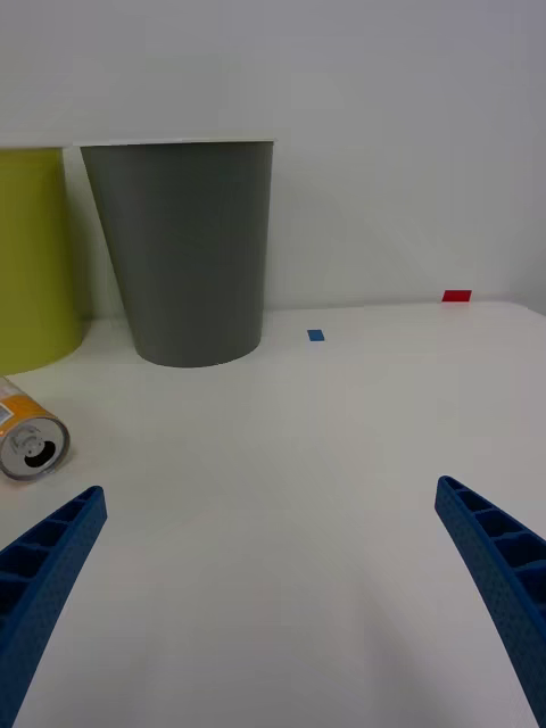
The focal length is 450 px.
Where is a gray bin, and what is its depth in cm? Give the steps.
Position in the image: (183, 256)
Endpoints: (176, 143), (184, 368)
Apparent size = sqrt((184 - 176)^2 + (368 - 143)^2) = 225 px
True size: about 22.9 cm
Depth = focal length * true size / apparent size = 450 * 22.9 / 225 = 45.8 cm
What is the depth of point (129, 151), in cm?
38.3
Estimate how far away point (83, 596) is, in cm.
24.6
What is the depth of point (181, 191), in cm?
40.1
